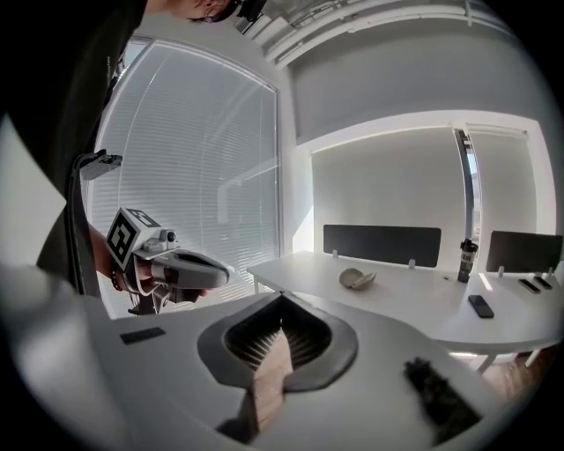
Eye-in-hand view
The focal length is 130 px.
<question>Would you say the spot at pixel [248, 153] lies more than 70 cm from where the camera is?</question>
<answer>yes</answer>
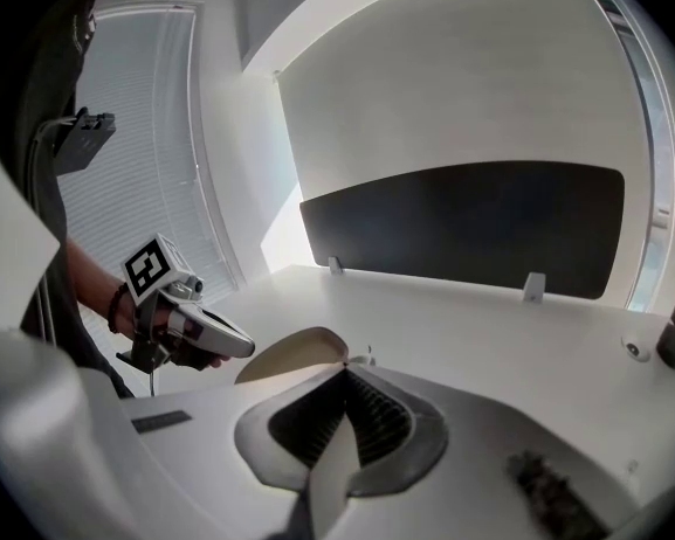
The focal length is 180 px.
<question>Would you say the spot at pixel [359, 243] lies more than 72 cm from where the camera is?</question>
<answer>no</answer>
